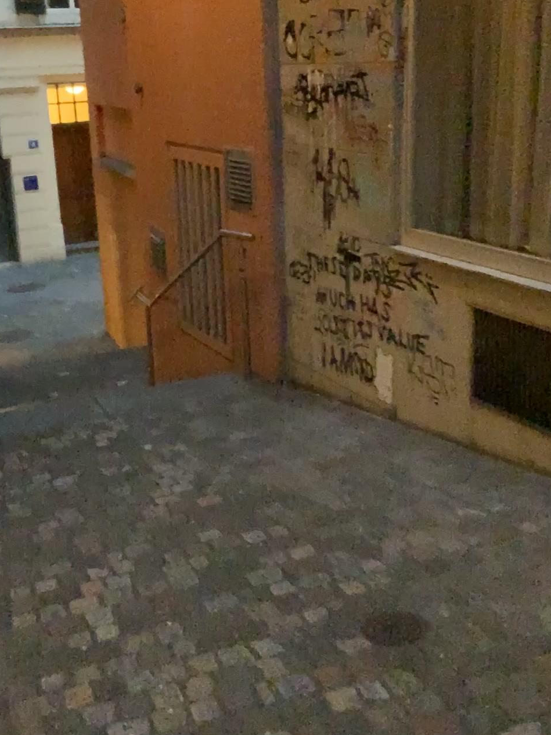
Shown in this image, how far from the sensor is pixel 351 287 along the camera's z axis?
457 centimetres

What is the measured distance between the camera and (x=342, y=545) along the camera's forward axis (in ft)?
10.5

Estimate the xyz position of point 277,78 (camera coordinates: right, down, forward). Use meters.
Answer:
(0.01, -1.52, 4.78)

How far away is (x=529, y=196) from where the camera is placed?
12.4ft

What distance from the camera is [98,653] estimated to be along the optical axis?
2.62 m

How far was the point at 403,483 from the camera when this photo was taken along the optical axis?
3.68 m

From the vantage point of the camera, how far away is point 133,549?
10.8 ft

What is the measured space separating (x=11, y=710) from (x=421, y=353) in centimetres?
242

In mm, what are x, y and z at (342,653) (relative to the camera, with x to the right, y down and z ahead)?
(175, 750, 2538)

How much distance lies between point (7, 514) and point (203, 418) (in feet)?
4.36

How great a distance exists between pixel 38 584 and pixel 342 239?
2284mm

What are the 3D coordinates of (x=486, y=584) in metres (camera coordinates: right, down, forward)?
(0.62, 0.63, 2.84)

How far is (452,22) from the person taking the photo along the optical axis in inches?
155

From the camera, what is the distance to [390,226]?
4.27 m

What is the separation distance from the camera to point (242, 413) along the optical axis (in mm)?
4789

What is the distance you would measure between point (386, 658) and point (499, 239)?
6.76ft

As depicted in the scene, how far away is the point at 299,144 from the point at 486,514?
7.41ft
